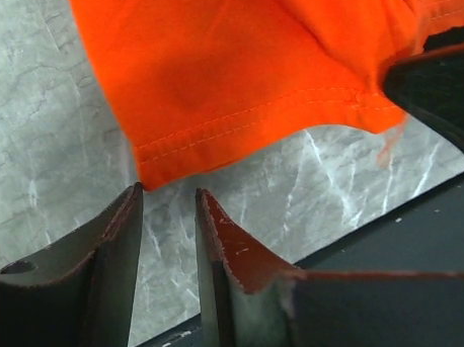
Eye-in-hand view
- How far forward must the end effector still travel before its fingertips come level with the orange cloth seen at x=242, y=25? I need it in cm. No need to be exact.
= 5
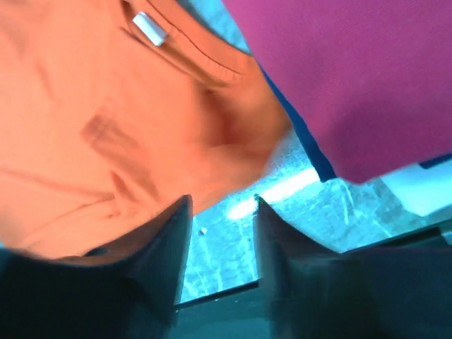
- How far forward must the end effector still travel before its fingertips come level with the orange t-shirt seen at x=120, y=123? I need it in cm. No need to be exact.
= 14
